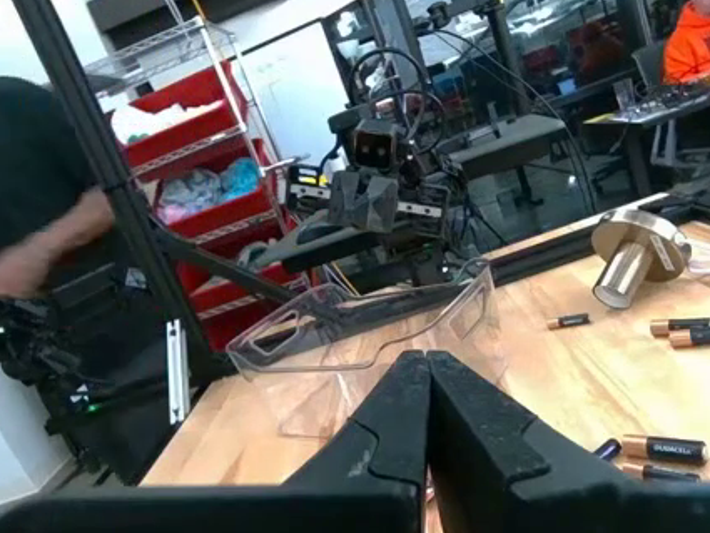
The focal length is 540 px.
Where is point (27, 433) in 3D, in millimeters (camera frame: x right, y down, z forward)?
(-1337, 684, 2244)

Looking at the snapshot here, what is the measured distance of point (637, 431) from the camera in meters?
0.374

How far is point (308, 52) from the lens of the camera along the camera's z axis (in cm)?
280.9

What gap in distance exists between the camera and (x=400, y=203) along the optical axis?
1.962 ft

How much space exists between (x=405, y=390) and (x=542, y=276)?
68.4cm

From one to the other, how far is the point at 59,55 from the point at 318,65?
225.4 centimetres

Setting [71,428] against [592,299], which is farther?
[71,428]

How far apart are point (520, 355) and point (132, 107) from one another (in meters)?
2.275

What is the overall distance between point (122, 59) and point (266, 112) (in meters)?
0.693

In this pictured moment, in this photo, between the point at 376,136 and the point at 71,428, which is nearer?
the point at 376,136

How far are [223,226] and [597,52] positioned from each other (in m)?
2.374

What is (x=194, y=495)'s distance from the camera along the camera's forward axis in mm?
35

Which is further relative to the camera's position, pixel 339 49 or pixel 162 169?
pixel 339 49

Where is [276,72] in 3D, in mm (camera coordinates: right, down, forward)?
(-397, -987, 2810)

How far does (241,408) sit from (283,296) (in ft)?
0.550

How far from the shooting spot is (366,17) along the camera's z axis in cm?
253.3

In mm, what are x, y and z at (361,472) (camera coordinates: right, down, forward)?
(1, 23, 60)

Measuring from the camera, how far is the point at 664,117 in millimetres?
2016

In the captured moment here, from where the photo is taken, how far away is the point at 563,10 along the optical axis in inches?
123.28

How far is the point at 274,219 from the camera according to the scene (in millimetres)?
2414

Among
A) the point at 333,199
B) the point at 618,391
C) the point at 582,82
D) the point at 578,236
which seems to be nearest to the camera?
the point at 618,391

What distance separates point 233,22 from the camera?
8.613 ft

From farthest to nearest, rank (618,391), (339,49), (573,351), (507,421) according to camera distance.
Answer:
(339,49), (573,351), (618,391), (507,421)
